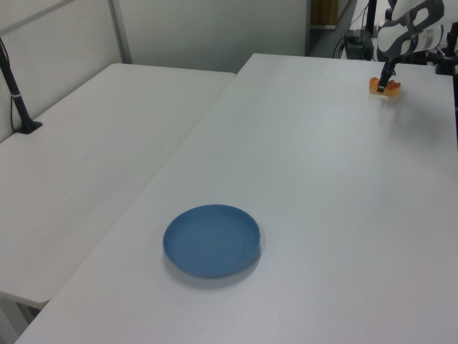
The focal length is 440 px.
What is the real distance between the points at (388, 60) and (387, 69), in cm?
3.0
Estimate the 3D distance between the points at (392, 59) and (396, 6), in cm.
17.8
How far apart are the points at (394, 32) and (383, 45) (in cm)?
5.3
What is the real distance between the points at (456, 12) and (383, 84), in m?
0.429
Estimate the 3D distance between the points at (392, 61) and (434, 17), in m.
0.346
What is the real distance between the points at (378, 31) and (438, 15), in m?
0.370
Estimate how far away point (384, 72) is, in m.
1.422
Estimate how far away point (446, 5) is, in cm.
104.2
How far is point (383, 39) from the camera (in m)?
1.235
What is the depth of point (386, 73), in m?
1.421
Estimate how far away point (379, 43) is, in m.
1.257
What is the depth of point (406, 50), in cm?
123.3
